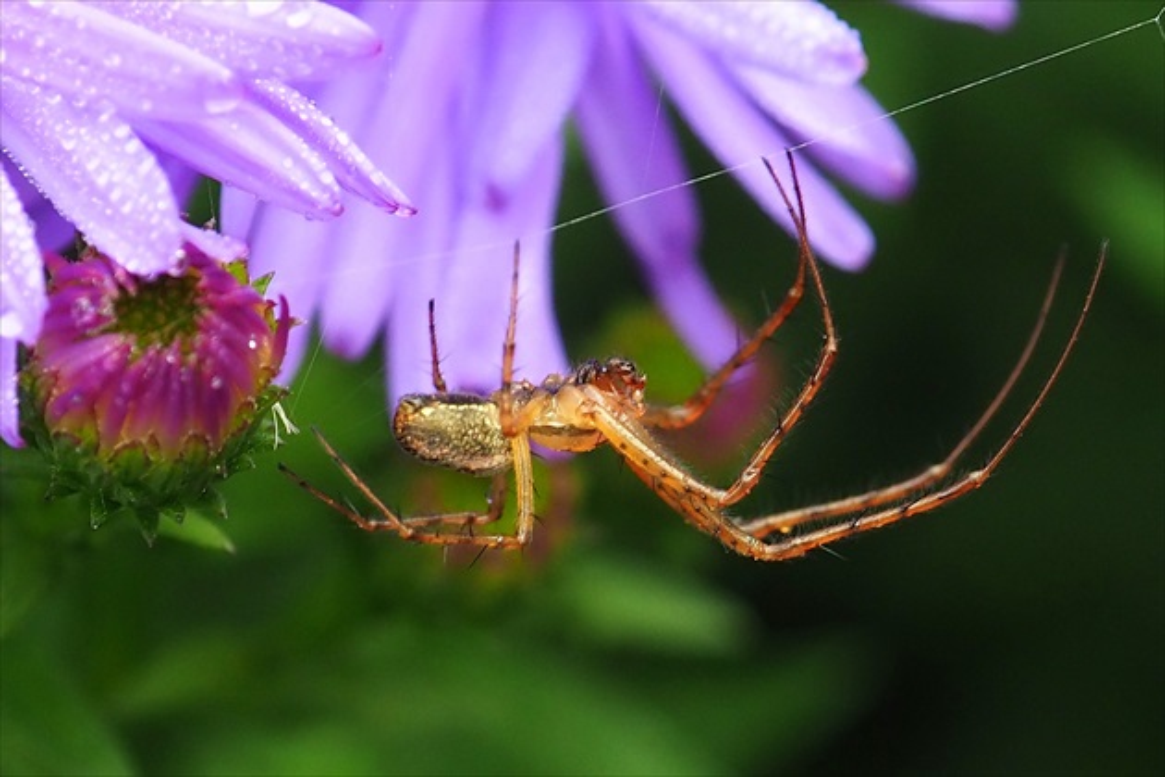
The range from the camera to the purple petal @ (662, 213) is 10.9 cm.
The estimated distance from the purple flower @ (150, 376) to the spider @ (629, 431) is 2.3 cm.
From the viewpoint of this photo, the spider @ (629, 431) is 10.5 cm away.
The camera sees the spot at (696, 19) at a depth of 8.7 cm.
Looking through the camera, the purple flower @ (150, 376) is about 8.8 cm away.
